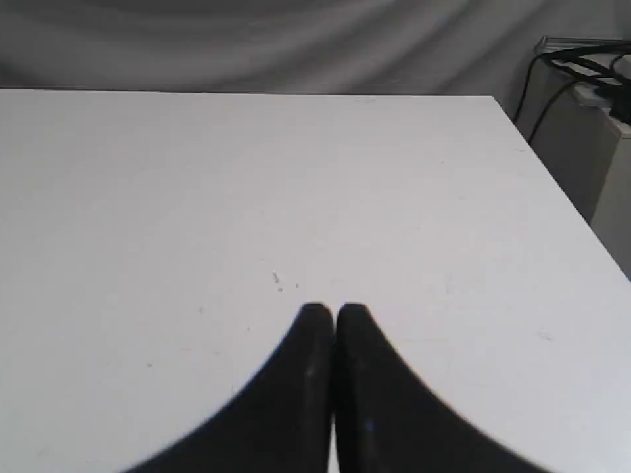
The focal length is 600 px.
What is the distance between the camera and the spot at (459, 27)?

The camera is separated from the spot at (459, 27) by 52.1 in.

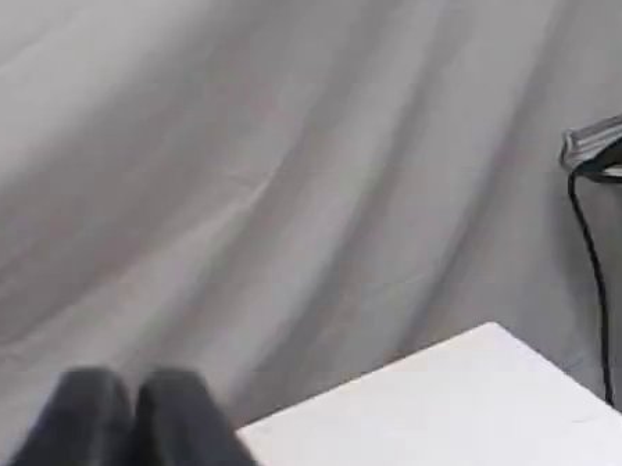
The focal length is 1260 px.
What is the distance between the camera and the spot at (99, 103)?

The camera is separated from the spot at (99, 103) by 48.6 in.

